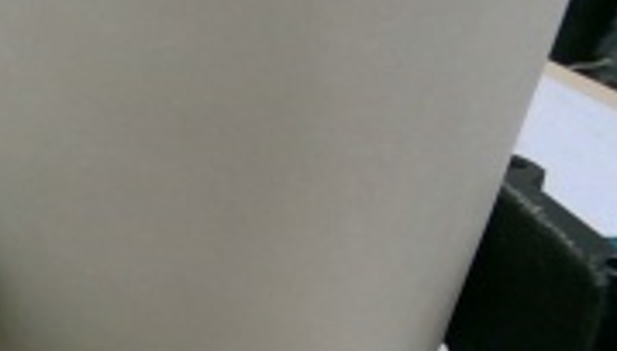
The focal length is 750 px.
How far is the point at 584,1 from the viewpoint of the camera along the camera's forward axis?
1735 millimetres

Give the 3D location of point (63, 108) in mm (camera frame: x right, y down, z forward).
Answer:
(-20, -6, 60)

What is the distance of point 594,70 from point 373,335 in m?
1.919

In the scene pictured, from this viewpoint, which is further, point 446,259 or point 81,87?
point 446,259

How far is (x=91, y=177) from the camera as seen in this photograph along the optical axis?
0.062 m

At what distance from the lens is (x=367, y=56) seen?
61mm

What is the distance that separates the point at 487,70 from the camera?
0.227 ft

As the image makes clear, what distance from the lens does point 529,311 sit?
0.088m

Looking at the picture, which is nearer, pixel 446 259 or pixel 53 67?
pixel 53 67

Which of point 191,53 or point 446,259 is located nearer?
point 191,53

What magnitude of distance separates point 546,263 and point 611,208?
0.328 metres

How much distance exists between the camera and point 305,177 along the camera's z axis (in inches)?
2.52

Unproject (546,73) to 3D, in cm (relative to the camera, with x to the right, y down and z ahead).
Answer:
(14.3, -6.2, 51.5)

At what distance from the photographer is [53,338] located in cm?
7.3

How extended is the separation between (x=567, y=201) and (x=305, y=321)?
1.108 feet

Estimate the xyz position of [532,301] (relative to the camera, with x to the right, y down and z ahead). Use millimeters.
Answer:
(24, 14, 88)

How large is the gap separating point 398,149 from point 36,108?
31 millimetres

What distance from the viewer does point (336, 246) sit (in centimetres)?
6.9

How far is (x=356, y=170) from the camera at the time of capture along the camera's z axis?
0.216 ft

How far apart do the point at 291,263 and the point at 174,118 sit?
0.018m
